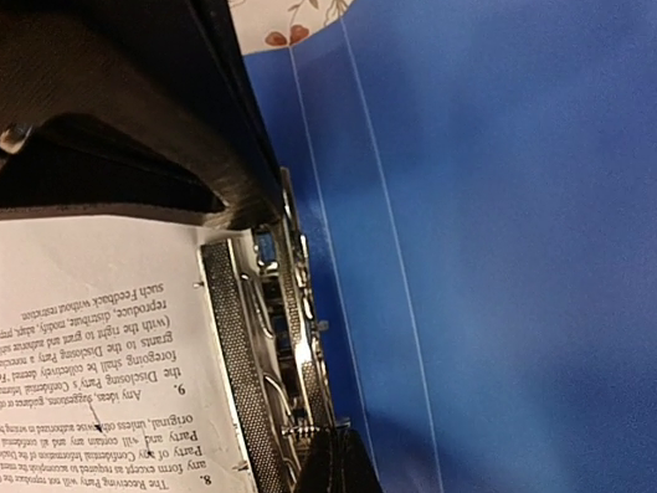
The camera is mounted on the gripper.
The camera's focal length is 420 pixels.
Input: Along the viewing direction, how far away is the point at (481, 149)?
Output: approx. 3.4 inches
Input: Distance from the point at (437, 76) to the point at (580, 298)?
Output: approx. 2.4 inches
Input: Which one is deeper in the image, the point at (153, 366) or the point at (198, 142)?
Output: the point at (153, 366)
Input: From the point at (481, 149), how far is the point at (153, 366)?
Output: approx. 3.7 inches
